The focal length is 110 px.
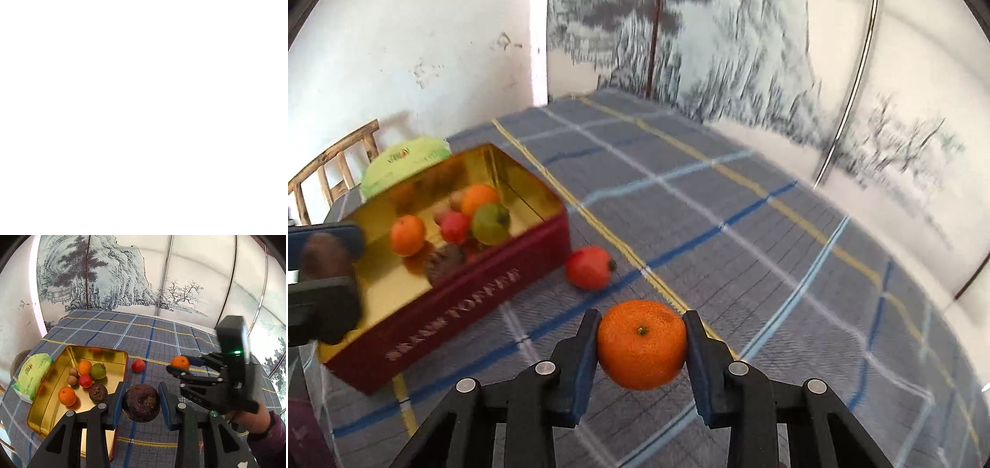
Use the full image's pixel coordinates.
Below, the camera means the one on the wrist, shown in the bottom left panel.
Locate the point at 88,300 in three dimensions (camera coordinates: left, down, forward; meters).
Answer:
(0.371, -0.385, 0.616)

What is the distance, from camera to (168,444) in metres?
0.155

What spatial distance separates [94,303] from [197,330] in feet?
2.215

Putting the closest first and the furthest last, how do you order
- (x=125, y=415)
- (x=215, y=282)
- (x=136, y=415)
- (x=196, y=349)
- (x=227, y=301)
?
(x=136, y=415), (x=125, y=415), (x=196, y=349), (x=215, y=282), (x=227, y=301)

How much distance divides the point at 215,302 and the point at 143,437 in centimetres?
88.1

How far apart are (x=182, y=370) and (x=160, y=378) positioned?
102 millimetres

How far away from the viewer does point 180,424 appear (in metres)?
0.062

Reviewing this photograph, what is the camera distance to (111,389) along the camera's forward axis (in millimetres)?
234

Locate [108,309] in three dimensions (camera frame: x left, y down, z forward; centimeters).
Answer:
(23.6, -32.7, 68.4)

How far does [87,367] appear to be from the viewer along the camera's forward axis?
0.233 metres

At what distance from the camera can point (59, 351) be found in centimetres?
29.7

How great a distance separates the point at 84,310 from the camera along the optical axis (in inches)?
22.94

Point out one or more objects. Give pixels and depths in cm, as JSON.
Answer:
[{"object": "smaller dark brown fruit", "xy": [97, 393], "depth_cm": 19.5}, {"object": "small orange mandarin", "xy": [67, 396], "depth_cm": 17.0}, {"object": "red tomato-like fruit", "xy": [85, 381], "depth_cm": 21.2}, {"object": "rough stem scar", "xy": [150, 401], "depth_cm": 9.5}, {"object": "green tomato", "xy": [98, 371], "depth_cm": 23.2}]

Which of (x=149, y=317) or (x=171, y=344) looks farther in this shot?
(x=149, y=317)

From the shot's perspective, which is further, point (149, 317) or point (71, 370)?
point (149, 317)

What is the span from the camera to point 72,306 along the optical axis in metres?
0.625

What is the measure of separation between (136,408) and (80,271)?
2.622ft

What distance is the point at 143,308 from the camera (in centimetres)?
70.1
